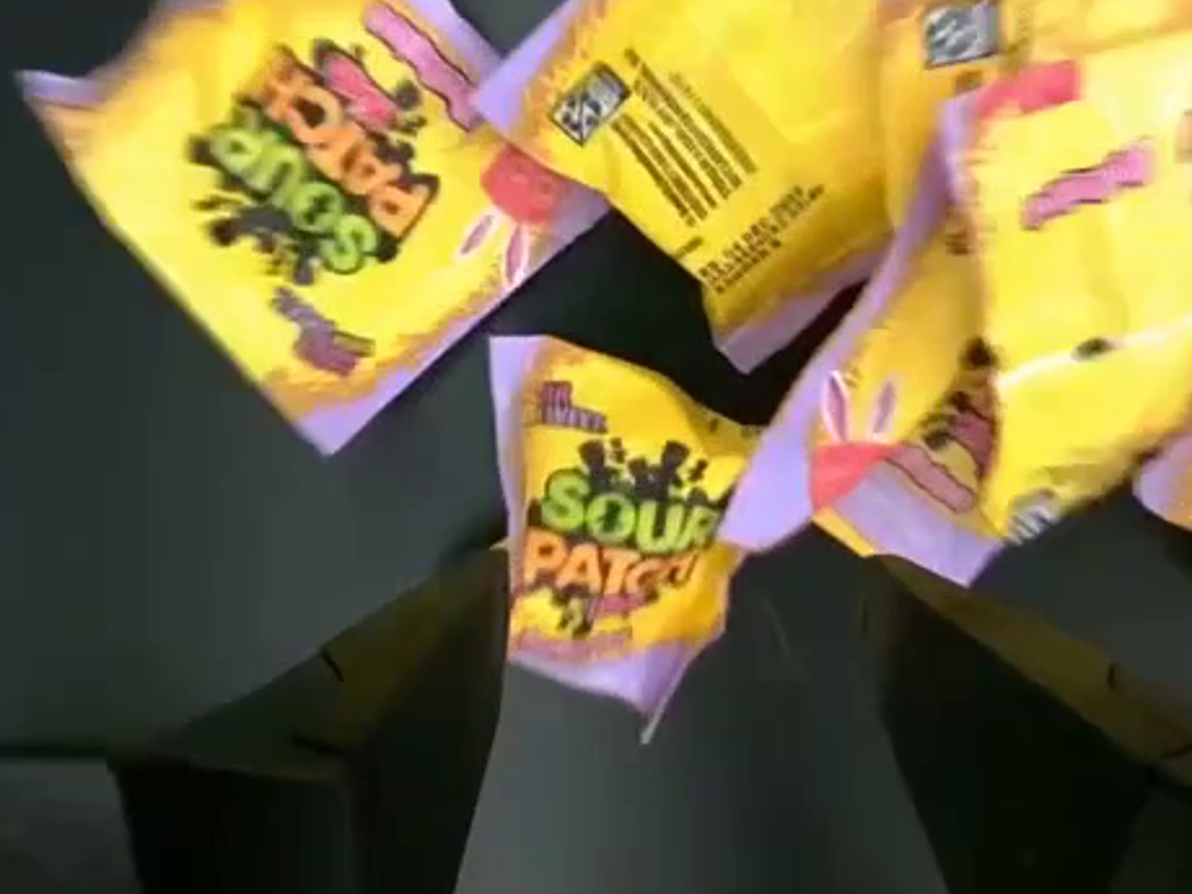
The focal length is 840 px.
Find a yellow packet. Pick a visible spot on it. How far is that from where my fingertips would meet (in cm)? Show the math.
Where the fingertips would meet: at (689, 597), depth ~ 11.0 cm
Yellow packet: at (618, 527), depth ~ 15.2 cm
Forward = object depth - fingertip depth = 15.2 - 11.0 = 4.2 cm
Right of the fingertips ~ -0.9 cm
Down from the fingertips ~ -0.5 cm
Straight-line distance = sqrt(forward**2 + right**2 + down**2) = sqrt(4.2**2 + (-0.9)**2 + (-0.5)**2) = 4.3 cm
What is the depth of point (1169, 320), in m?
0.143
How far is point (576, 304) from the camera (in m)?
0.171
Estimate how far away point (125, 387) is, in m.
0.176
